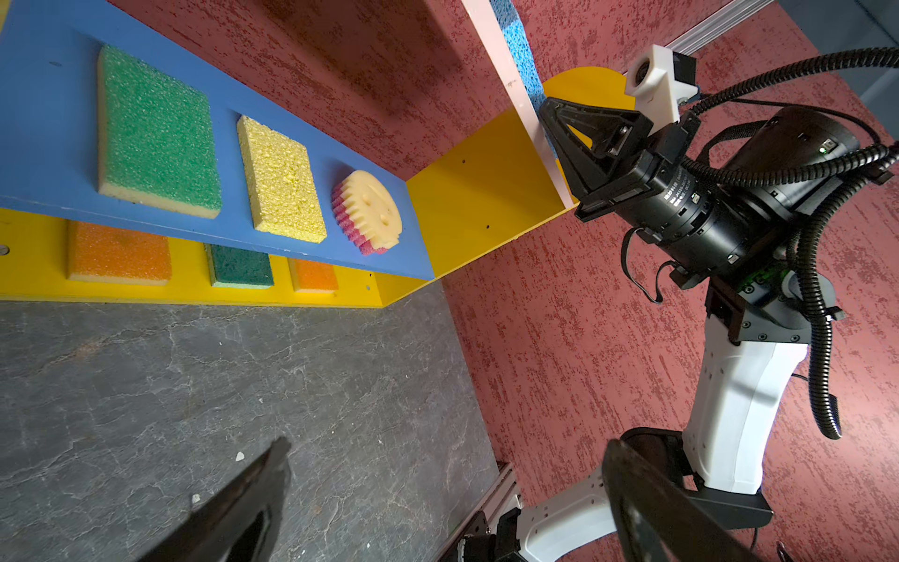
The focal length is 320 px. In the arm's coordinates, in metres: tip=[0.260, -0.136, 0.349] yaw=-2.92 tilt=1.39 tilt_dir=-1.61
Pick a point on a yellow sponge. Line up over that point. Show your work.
Yellow sponge: at (285, 205)
Going straight down, the gripper lands: below the image
Gap right in the image ~ -0.032 m
Gap up in the image ~ 0.255 m
Image right, in the arm's axes = (cos(yaw), sin(yaw)) = (cos(-2.92), sin(-2.92)) = (-0.976, -0.220)
Image up, in the arm's axes = (-sin(yaw), cos(yaw)) = (0.220, -0.976)
Move = gap right * image right + gap up * image up = -0.032 * (-0.976, -0.220) + 0.255 * (0.220, -0.976) = (0.087, -0.242) m
Goal = tip + move = (0.260, -0.136) + (0.087, -0.242) = (0.347, -0.378) m
Distance to move = sqrt(0.087**2 + (-0.242)**2) = 0.257 m
Already lined up (within 0.02 m)? 0.257 >= 0.02, so no
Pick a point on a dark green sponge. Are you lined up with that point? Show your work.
Dark green sponge: at (239, 268)
Going straight down, the gripper lands: below the image
Gap right in the image ~ -0.012 m
Gap up in the image ~ 0.264 m
Image right, in the arm's axes = (cos(yaw), sin(yaw)) = (cos(-2.92), sin(-2.92)) = (-0.976, -0.220)
Image up, in the arm's axes = (-sin(yaw), cos(yaw)) = (0.220, -0.976)
Move = gap right * image right + gap up * image up = -0.012 * (-0.976, -0.220) + 0.264 * (0.220, -0.976) = (0.070, -0.255) m
Goal = tip + move = (0.260, -0.136) + (0.070, -0.255) = (0.330, -0.391) m
Distance to move = sqrt(0.070**2 + (-0.255)**2) = 0.264 m
Lined up (within 0.02 m)? 0.264 >= 0.02, so no
